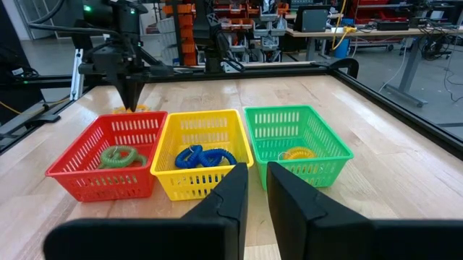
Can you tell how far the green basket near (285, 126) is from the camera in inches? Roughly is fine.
15 inches
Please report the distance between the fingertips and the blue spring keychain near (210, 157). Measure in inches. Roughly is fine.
9 inches
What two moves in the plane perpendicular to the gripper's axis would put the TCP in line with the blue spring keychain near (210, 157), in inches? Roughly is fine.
Left 2 inches; down 4 inches
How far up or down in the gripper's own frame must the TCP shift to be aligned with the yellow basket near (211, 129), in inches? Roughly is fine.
Down 3 inches
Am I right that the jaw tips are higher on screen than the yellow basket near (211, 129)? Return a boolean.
False
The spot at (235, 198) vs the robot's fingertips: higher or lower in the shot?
Lower
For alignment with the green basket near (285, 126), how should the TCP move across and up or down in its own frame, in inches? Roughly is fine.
Right 3 inches; down 3 inches
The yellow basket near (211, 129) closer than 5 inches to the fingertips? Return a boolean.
False
